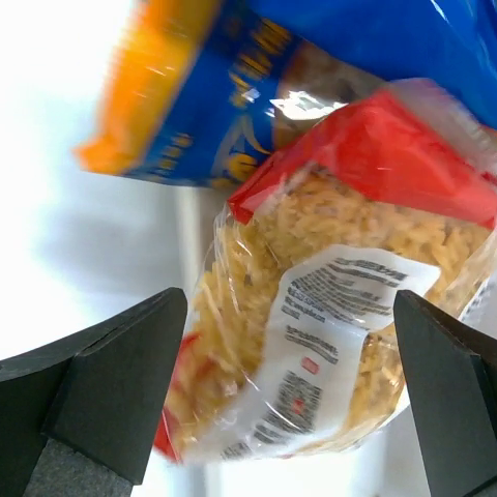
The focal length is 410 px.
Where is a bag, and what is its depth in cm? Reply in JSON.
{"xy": [368, 211], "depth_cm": 13.9}
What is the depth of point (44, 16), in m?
0.18
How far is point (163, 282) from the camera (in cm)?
25.3
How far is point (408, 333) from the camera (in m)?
0.13
